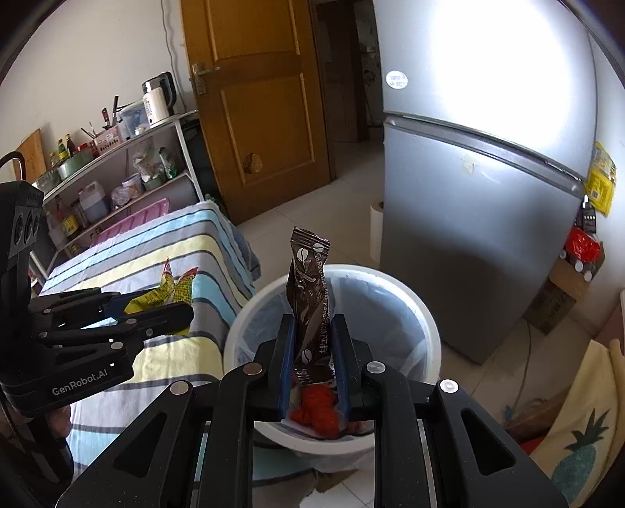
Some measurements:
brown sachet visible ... True
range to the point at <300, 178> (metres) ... 1.480
